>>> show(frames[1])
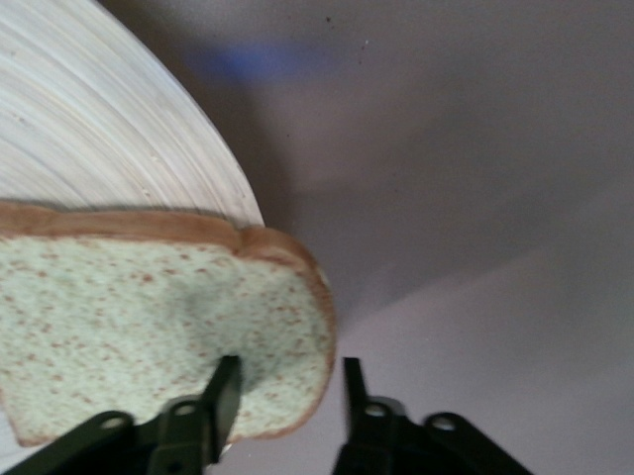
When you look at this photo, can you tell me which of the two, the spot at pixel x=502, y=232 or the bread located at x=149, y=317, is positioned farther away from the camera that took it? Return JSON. {"value": "spot at pixel x=502, y=232"}
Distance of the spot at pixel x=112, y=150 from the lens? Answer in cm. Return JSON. {"value_cm": 12.6}
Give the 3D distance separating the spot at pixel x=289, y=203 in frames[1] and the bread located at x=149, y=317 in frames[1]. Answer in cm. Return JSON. {"value_cm": 7.2}
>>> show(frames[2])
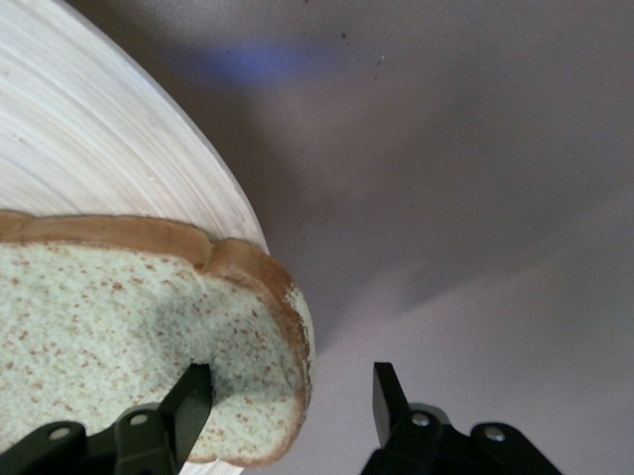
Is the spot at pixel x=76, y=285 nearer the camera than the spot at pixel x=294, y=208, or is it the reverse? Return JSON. {"value": "spot at pixel x=76, y=285"}
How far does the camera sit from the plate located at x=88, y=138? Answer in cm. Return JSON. {"value_cm": 11.7}
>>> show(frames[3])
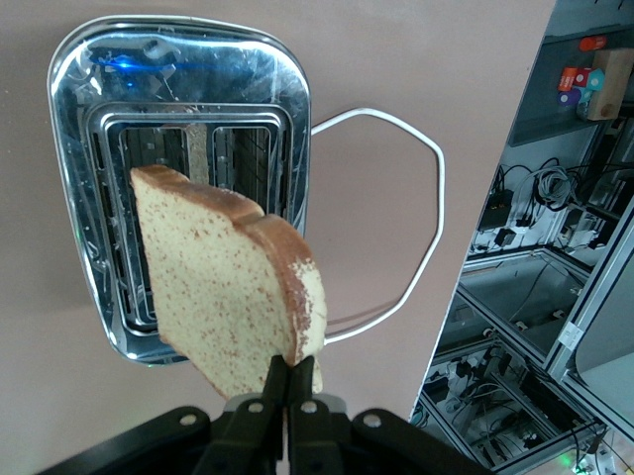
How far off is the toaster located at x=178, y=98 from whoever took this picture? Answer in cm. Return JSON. {"value_cm": 21.8}
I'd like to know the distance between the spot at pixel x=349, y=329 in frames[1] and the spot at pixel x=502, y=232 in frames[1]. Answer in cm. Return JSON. {"value_cm": 9.3}
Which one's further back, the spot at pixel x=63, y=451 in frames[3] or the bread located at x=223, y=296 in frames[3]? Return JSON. {"value": "spot at pixel x=63, y=451 in frames[3]"}
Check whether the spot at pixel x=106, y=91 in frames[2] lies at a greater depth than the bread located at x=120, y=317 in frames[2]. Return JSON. {"value": false}
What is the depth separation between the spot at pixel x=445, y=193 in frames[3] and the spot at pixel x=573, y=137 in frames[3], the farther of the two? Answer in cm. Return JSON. {"value_cm": 104.7}
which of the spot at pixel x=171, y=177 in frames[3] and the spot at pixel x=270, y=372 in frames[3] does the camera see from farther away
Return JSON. {"value": "spot at pixel x=171, y=177 in frames[3]"}
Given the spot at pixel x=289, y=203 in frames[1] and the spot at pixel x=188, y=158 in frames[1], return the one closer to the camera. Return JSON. {"value": "spot at pixel x=188, y=158 in frames[1]"}
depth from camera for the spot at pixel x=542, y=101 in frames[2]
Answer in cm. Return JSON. {"value_cm": 15.7}
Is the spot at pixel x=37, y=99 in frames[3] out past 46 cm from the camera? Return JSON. {"value": false}
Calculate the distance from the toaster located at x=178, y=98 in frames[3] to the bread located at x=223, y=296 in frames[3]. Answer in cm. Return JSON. {"value_cm": 12.1}
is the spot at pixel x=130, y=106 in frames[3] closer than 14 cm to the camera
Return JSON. {"value": false}
